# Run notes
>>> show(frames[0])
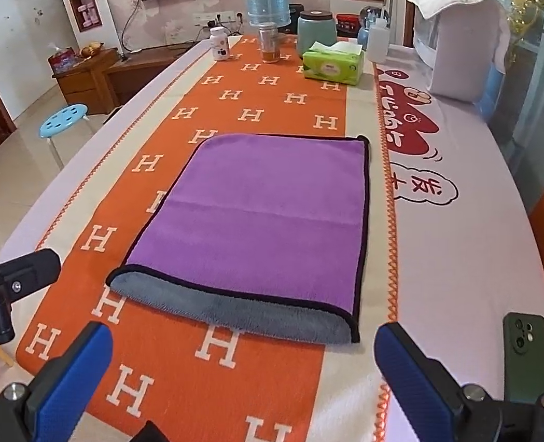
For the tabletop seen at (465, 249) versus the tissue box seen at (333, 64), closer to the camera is the tabletop.
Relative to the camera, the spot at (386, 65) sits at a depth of 79 cm.
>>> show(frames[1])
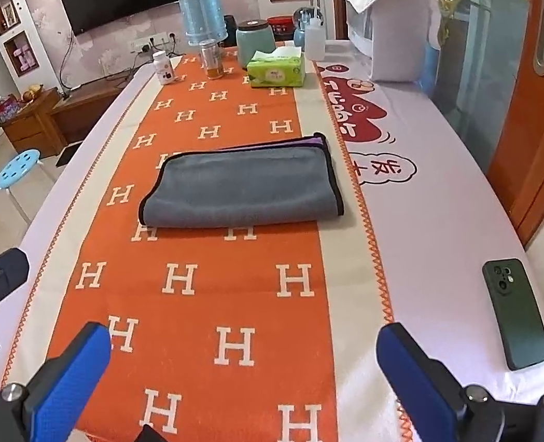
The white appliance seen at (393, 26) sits 61 cm from the camera.
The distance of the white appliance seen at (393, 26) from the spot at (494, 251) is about 55 cm.
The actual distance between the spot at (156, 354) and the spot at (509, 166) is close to 62 cm.
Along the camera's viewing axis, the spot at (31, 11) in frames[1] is 163 cm out.
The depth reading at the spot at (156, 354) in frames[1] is 33 cm.
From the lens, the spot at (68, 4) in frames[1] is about 165 cm away.
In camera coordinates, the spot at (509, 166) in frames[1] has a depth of 43 cm.
